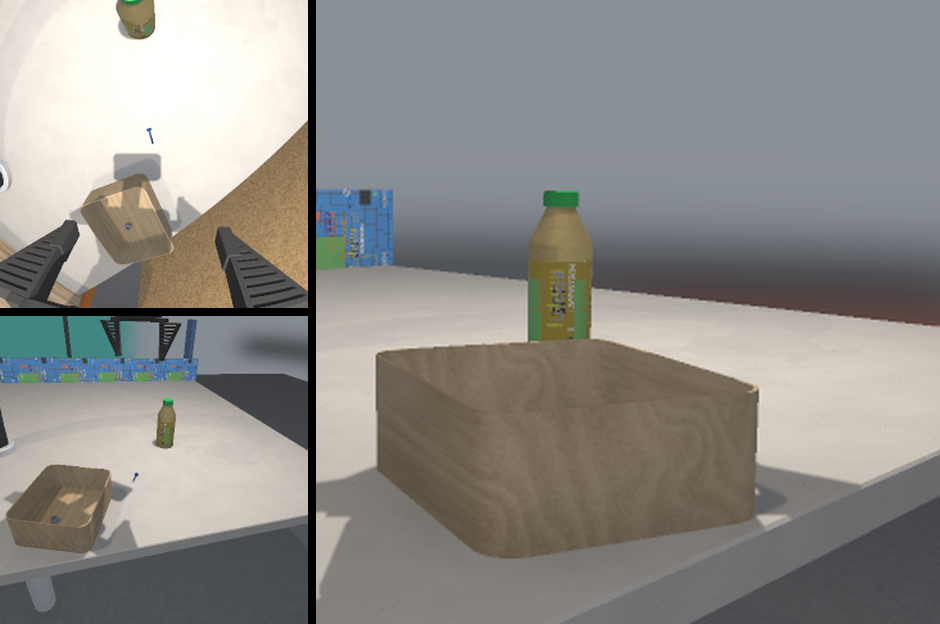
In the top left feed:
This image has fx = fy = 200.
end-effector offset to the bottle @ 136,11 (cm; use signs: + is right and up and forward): (-3, 19, 17)
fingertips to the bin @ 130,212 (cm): 33
